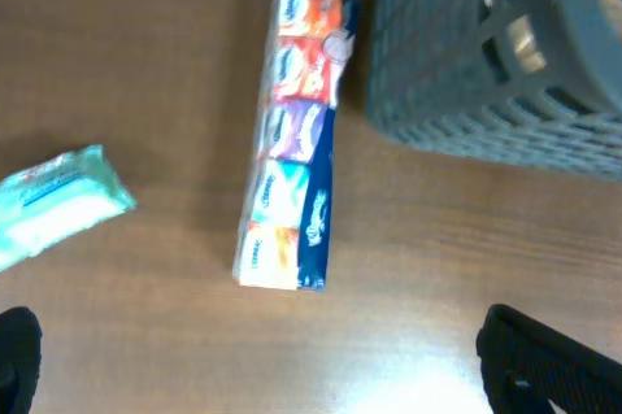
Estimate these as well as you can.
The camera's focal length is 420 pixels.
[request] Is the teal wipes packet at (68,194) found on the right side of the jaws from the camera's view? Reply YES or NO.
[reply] NO
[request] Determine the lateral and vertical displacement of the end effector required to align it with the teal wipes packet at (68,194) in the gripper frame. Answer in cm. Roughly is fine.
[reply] 16 centimetres to the left, 8 centimetres down
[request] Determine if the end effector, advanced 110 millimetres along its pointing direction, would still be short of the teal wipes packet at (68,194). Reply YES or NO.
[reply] YES
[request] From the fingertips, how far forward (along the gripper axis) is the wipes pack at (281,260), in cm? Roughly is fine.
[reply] About 21 centimetres
